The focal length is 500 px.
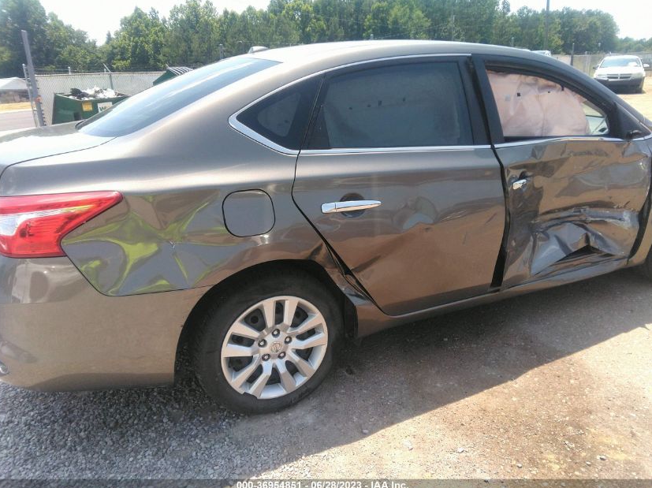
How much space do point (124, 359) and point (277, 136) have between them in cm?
116

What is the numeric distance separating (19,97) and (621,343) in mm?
53316

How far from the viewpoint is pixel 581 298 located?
3.72m

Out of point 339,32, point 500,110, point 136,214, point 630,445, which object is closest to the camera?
point 136,214

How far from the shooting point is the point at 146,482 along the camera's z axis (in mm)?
2072

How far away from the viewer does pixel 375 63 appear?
2497 millimetres

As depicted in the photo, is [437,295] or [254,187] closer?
[254,187]

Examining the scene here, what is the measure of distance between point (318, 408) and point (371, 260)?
81 centimetres

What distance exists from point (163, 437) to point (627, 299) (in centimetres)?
332

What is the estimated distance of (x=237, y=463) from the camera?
7.15 ft

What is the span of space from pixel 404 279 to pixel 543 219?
1.02m

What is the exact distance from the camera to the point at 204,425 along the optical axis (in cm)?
241

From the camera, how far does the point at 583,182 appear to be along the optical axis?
3058 millimetres

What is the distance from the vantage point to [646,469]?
2.14 meters

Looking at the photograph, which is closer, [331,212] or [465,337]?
[331,212]

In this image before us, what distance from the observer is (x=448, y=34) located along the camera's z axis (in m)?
71.9

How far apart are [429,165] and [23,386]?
81.2 inches

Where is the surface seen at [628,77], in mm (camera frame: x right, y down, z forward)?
(13460, -7397, 22128)

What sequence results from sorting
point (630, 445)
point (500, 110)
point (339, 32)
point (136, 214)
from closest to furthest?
point (136, 214)
point (630, 445)
point (500, 110)
point (339, 32)

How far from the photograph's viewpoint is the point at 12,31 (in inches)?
3113

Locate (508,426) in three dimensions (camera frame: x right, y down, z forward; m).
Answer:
(0.88, 0.88, 2.40)

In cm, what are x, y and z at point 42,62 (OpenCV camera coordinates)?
(-4541, -2902, 7964)

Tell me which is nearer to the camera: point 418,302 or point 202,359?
point 202,359
